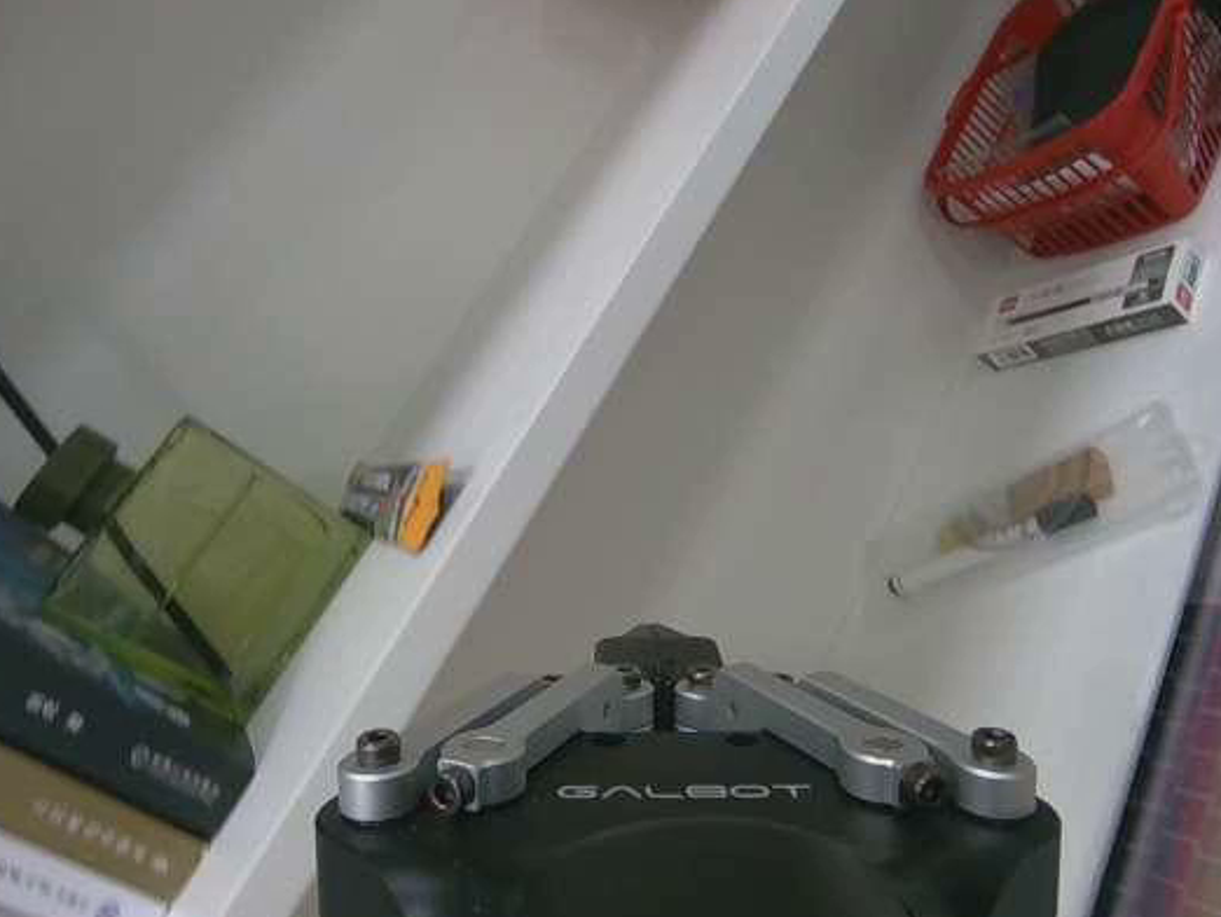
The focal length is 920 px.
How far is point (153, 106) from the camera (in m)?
0.51
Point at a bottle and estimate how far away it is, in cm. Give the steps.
Position in the image: (221, 597)
Edges: (45, 468), (303, 637)
Size in the image = √((303 − 45)² + (637 − 468)²) = 308 px
Real size ≈ 12.2 cm
Distance from the camera = focal length × real size ÷ size in the image = 920 × 12.2 ÷ 308 = 36.4 cm
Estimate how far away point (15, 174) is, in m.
0.48
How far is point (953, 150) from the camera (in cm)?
68.8
